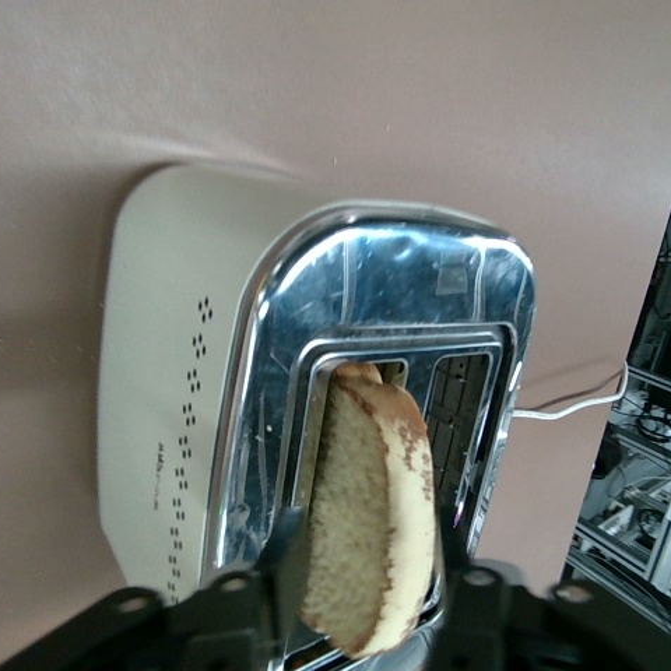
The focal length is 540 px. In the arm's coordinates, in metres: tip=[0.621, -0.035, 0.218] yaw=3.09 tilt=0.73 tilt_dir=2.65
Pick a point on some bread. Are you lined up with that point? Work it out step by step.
Bread: pixel (364, 510)
Going straight down, the gripper lands at: (304, 471)
Error right in the picture ≈ 0.008 m
Error up in the picture ≈ -0.006 m
Picture right, in the arm's axes = (cos(yaw), sin(yaw)) = (cos(3.09), sin(3.09)) = (-0.999, 0.052)
Picture up, in the arm's axes = (-sin(yaw), cos(yaw)) = (-0.052, -0.999)
Move = error right · picture right + error up · picture up = 0.008 · (-0.999, 0.052) + (-0.006) · (-0.052, -0.999) = (-0.008, 0.006) m
New position = tip + move = (0.621, -0.035) + (-0.008, 0.006) = (0.613, -0.029) m
Length of the move = √((-0.008)² + 0.006²) = 0.010 m
Lined up (within 0.02 m)? 0.010 < 0.02, so yes
